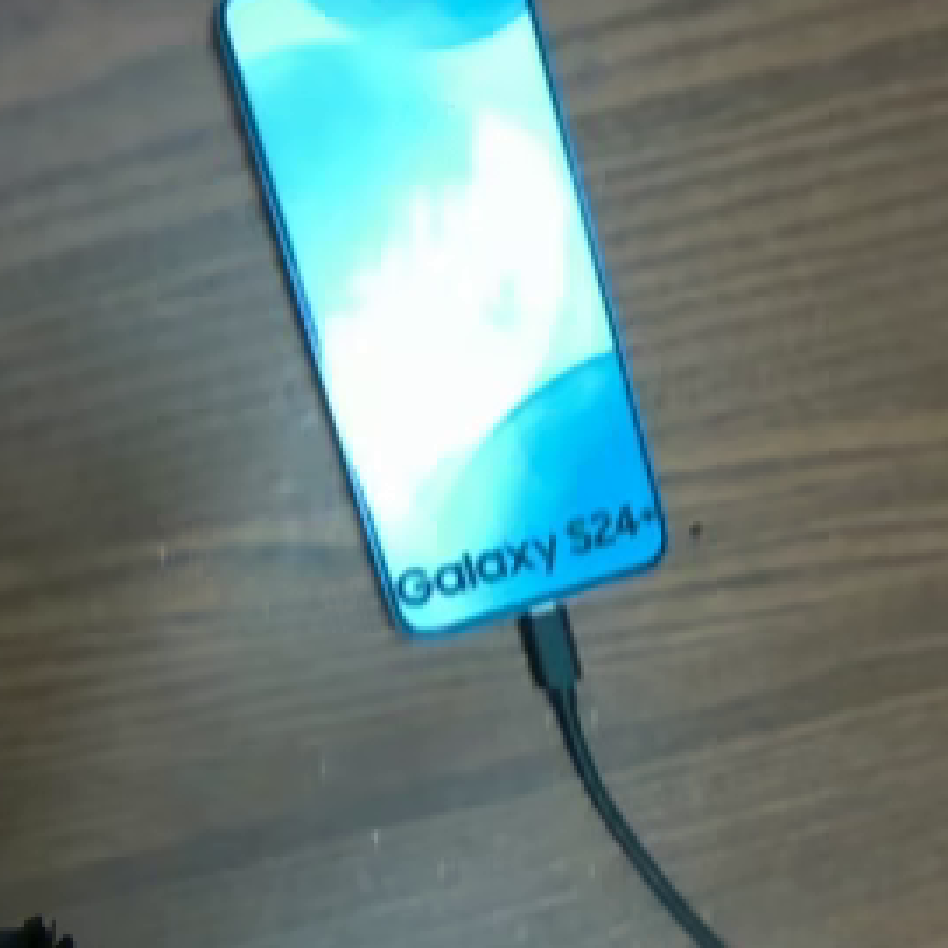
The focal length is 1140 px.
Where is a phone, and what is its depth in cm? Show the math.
Position in the image: (383, 54)
Endpoints: (302, 319), (592, 238)
Apparent span = sqrt((592 - 302)**2 + (319 - 238)**2) = 301 px
Real span ~ 7.5 cm
Depth = focal length * real span / apparent span = 1140 * 7.5 / 301 = 28.4 cm
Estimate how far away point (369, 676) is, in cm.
28.8
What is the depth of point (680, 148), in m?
0.302
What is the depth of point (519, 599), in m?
0.290
